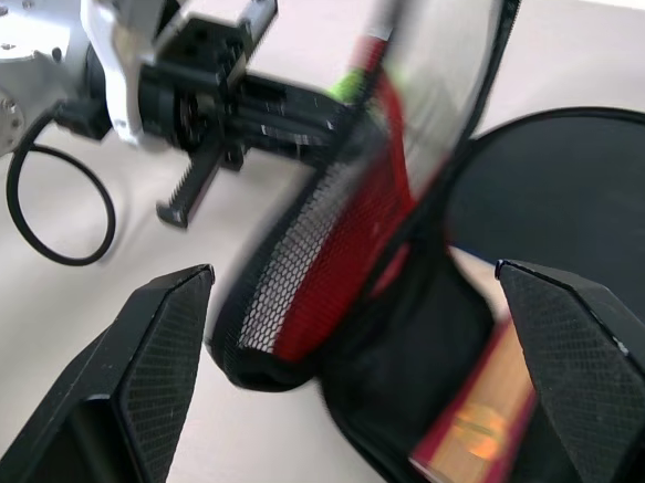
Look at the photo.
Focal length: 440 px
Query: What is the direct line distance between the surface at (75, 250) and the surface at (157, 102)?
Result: 16.9 cm
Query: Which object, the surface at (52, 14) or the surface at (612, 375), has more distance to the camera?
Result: the surface at (52, 14)
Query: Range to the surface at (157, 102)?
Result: 18.1 cm
